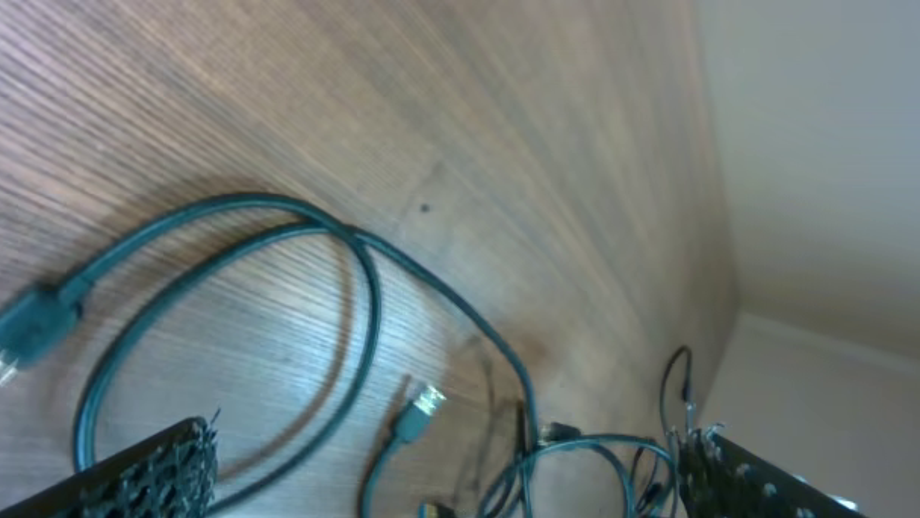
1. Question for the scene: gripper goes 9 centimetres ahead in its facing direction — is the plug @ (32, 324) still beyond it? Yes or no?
No
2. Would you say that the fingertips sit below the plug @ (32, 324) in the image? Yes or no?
Yes
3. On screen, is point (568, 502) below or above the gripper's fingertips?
Below
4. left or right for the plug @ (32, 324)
Left
